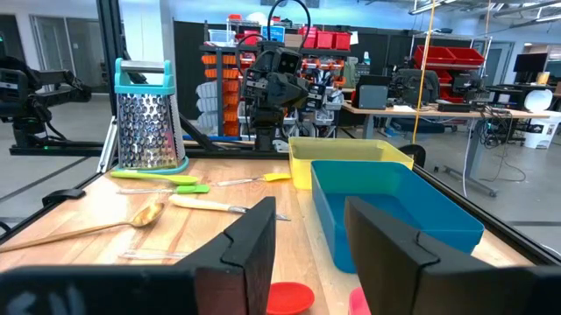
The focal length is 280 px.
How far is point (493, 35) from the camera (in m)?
4.509
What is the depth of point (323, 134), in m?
2.446
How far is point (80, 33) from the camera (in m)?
4.176
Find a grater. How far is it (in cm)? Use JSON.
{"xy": [149, 127], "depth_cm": 61.4}
